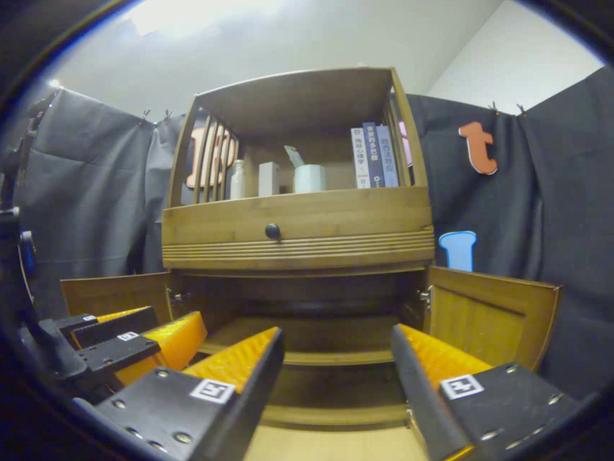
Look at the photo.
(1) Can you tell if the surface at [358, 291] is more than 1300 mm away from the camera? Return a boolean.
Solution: False
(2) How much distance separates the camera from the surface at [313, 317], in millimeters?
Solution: 621
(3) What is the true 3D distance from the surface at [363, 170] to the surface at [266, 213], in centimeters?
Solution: 35.8
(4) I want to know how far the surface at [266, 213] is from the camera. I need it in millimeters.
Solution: 378
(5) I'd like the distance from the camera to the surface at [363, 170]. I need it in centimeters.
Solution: 60.8
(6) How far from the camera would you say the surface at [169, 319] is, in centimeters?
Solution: 36.1
